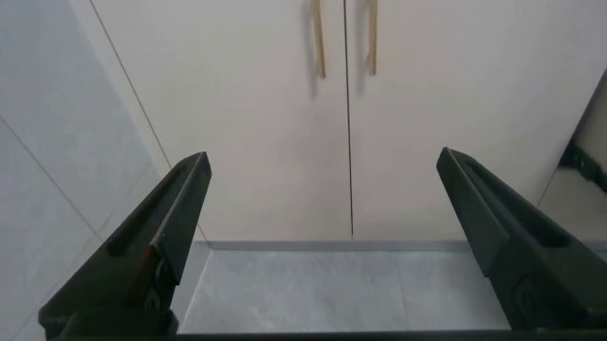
more distant: the grey floor tiles at pixel column 313, row 294 or point column 355, row 96:
the grey floor tiles at pixel column 313, row 294
point column 303, row 162 compared to point column 369, row 239, nearer:
point column 303, row 162
depth at point column 288, row 296:
82.4 cm
point column 64, row 120 distance from the grey floor tiles at pixel column 313, row 294:
66.9 cm
point column 64, row 120 depth:
48.1 cm
distance camera to point column 446, row 120:
57.4 cm
range to point column 594, row 140:
52.0 cm
3D distance between point column 369, row 239 and point column 288, row 296:
26.6 cm
